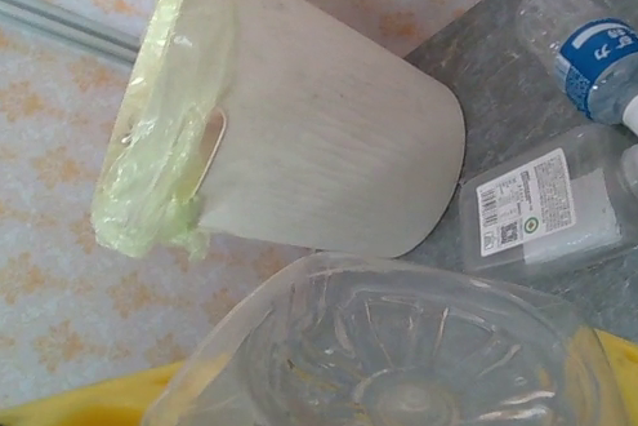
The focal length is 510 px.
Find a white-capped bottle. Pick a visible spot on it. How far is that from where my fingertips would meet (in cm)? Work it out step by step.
Where the fingertips would meet: at (391, 367), depth ≈ 9.3 cm
White-capped bottle: at (569, 204), depth ≈ 34.1 cm
Ahead = object depth - fingertip depth = 34.1 - 9.3 = 24.8 cm
Right of the fingertips ≈ 12.1 cm
Down from the fingertips ≈ -1.7 cm
Straight-line distance = √(ahead² + right² + down²) = √(24.8² + 12.1² + (-1.7)²) = 27.6 cm
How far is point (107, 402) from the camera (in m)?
0.07
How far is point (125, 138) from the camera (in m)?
0.53
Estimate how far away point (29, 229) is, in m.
0.61
